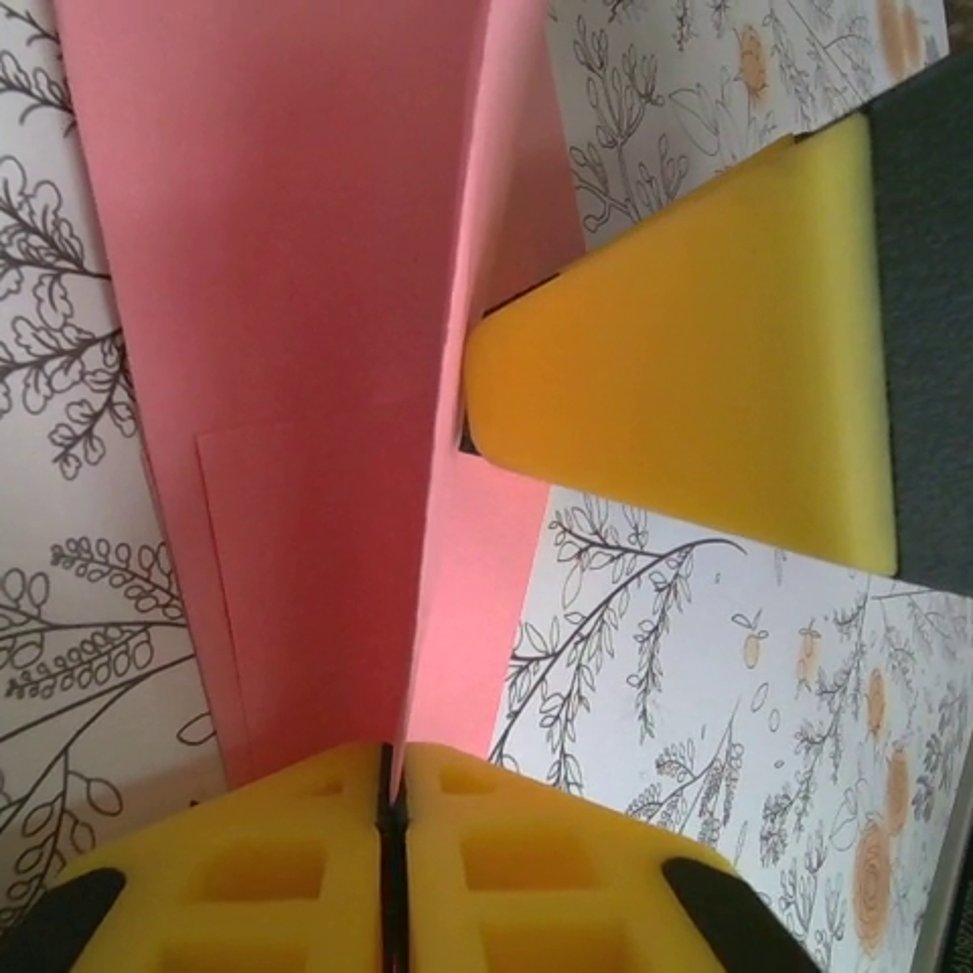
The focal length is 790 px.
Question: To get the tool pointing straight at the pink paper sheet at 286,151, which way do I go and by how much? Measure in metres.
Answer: Left: 0.013 metres and up: 0.067 metres

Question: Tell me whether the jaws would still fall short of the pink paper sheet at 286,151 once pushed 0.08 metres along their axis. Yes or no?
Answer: No

